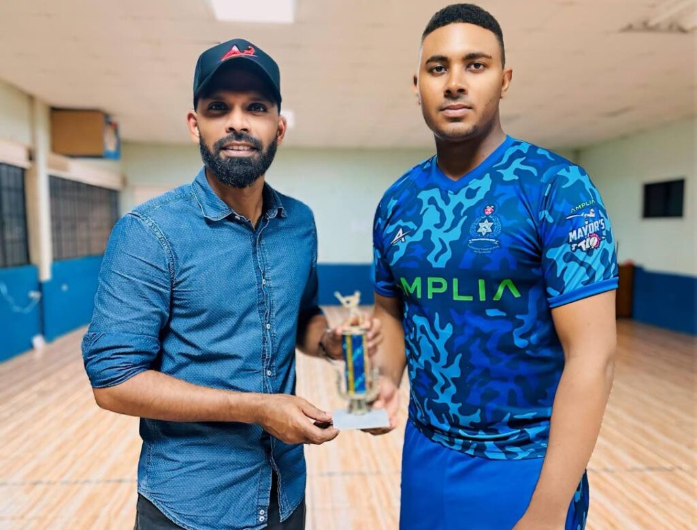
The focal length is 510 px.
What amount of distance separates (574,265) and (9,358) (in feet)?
20.2

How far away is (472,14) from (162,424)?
1.11 metres

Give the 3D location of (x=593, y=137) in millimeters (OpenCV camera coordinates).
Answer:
(4062, -2124, 8469)

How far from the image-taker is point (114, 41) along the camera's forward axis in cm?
413

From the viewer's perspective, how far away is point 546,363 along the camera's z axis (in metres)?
1.06

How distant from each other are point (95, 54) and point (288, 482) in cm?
445

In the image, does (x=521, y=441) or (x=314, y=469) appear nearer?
(x=521, y=441)

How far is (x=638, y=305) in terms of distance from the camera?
816 cm

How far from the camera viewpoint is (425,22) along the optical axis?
374cm

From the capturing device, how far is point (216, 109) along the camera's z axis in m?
1.19

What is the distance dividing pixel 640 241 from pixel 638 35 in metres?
5.05

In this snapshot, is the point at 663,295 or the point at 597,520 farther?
the point at 663,295

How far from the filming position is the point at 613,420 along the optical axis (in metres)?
3.84

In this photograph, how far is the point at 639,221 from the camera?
323 inches

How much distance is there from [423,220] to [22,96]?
247 inches

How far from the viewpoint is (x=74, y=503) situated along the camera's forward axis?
269cm

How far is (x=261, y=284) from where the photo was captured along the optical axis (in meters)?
1.20

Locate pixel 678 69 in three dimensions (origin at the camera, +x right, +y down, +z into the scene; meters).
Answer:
(3.17, -1.88, 4.90)

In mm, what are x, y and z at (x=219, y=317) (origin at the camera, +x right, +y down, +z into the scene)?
(-289, 117, 1143)

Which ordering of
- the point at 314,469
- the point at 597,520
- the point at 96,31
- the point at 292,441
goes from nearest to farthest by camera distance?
the point at 292,441
the point at 597,520
the point at 314,469
the point at 96,31

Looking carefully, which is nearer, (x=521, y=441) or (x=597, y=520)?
(x=521, y=441)

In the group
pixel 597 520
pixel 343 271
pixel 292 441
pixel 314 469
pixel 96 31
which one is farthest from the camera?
pixel 343 271

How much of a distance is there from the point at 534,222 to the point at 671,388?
4604 millimetres
